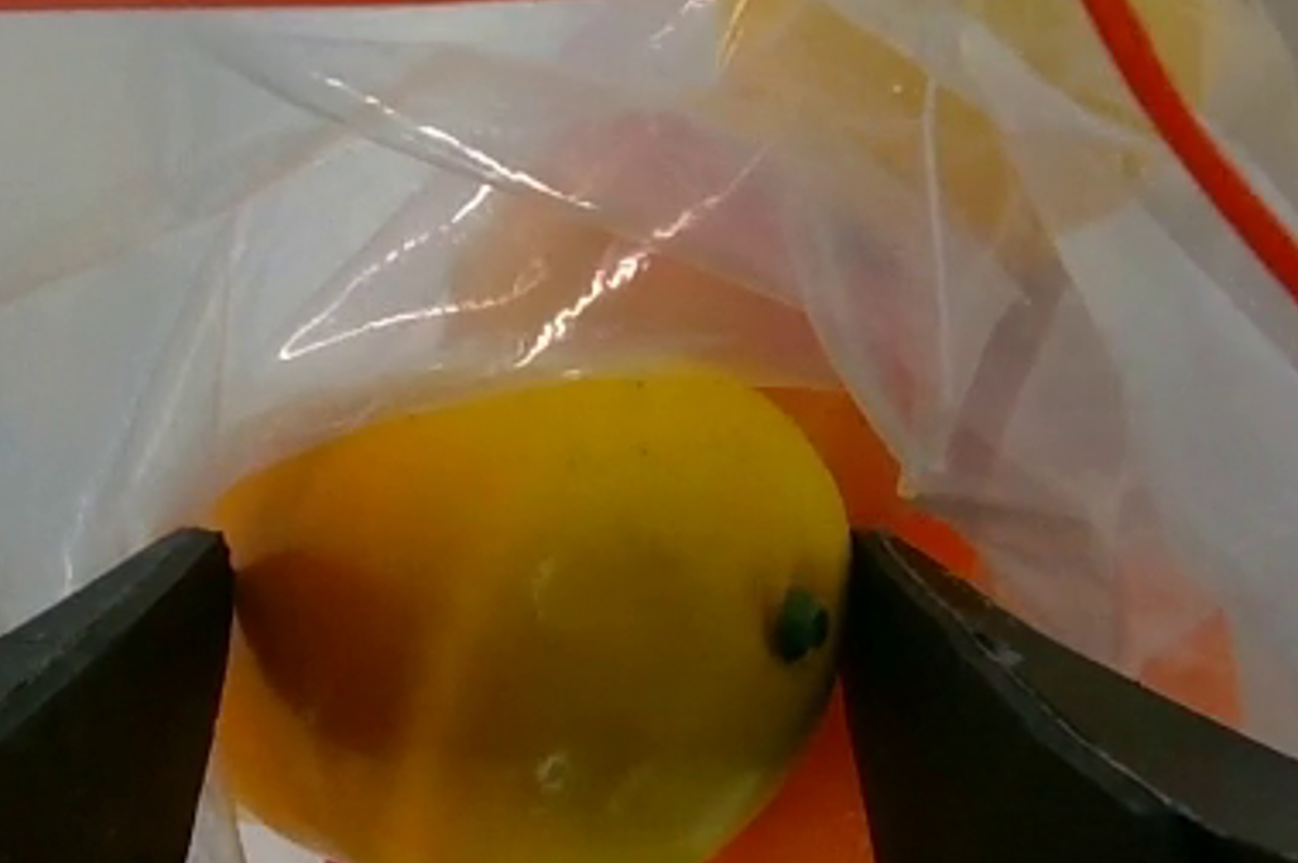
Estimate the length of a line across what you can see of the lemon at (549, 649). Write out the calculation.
Physical size: about 6.2 cm
Opposite edges: (231, 658), (837, 642)
Size in the image = sqrt((837 - 231)^2 + (658 - 642)^2) = 606 px
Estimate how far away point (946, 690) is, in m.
0.110
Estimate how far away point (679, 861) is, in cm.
13.3
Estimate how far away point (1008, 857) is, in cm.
9.5
